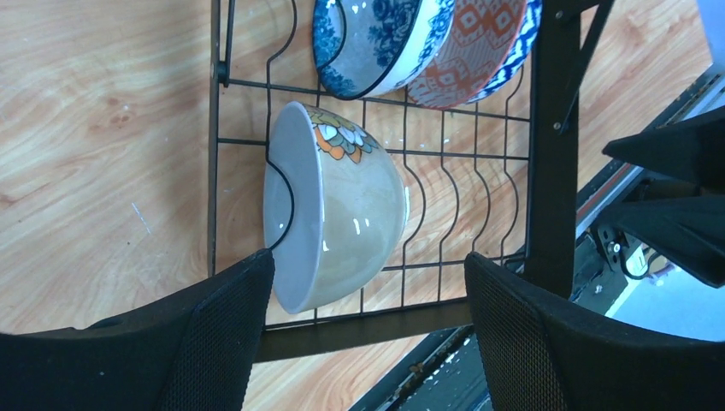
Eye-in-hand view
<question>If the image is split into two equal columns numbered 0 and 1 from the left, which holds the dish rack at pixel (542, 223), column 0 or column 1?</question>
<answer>Column 1</answer>
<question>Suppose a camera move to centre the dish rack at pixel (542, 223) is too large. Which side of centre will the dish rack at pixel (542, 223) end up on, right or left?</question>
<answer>Left</answer>
